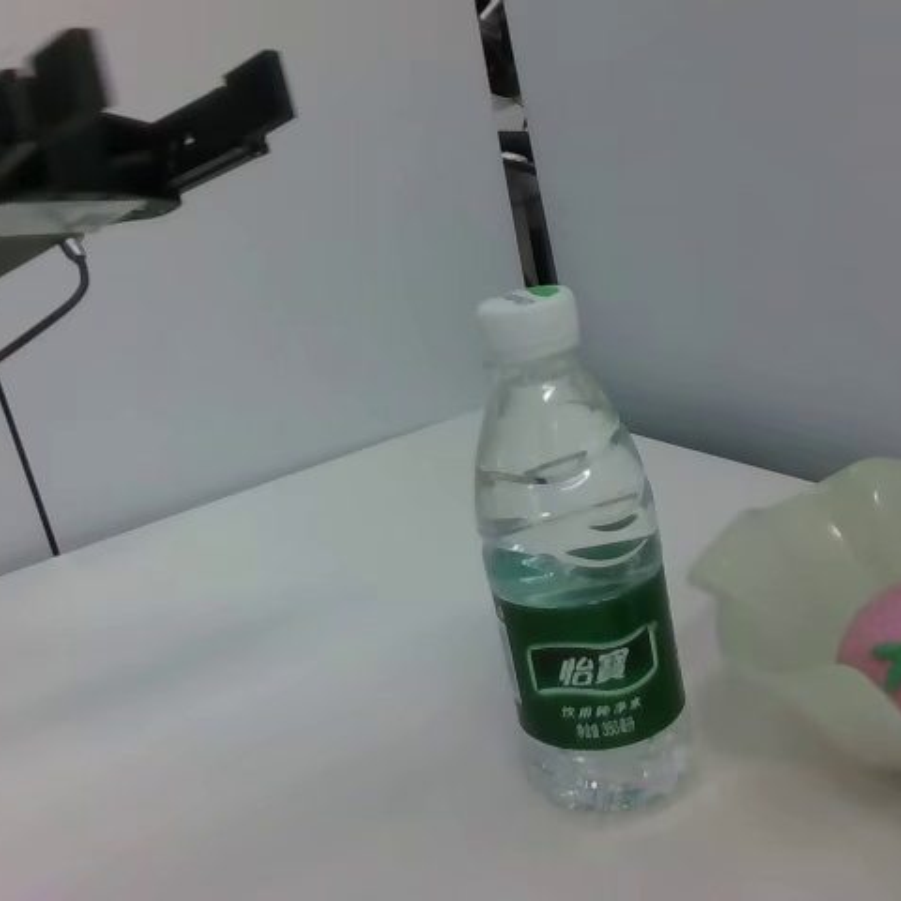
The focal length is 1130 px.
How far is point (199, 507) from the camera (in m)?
0.829
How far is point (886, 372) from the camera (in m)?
0.595
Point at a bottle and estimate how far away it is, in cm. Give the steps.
Pixel: (567, 515)
Endpoints: (530, 290), (613, 809)
Span in pixels = √((613 − 530)² + (809 − 290)²) = 526 px
True span ≈ 17.9 cm
Distance = focal length × true span ÷ span in pixels = 1130 × 17.9 ÷ 526 = 38.5 cm
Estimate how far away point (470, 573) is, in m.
0.617
